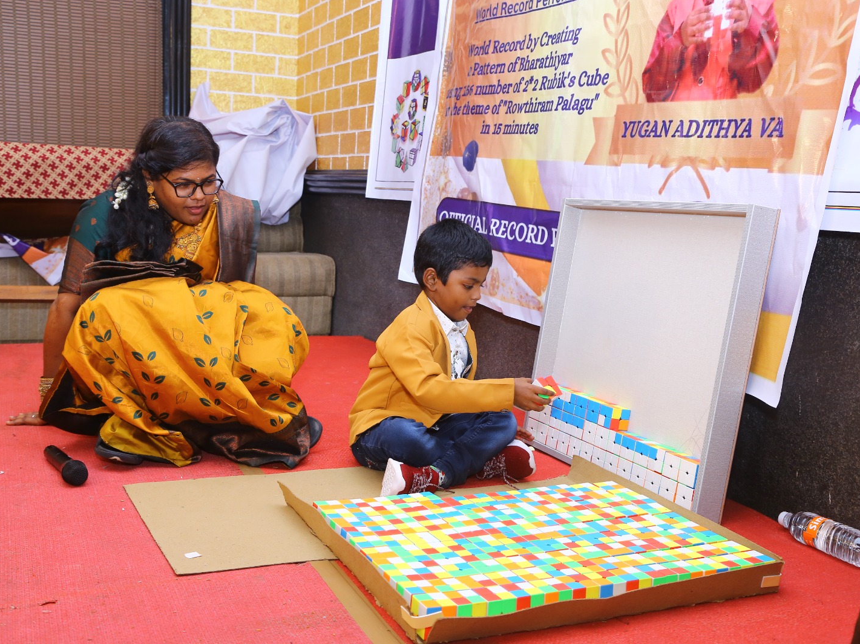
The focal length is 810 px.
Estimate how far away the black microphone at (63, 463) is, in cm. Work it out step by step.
Edges: (43, 452), (87, 478)
Actual size across the line of sight: about 11.4 cm
Apparent size = sqrt((87 - 43)^2 + (478 - 452)^2) = 51 px
Distance = focal length * actual size / apparent size = 810 * 11.4 / 51 = 181.1 cm
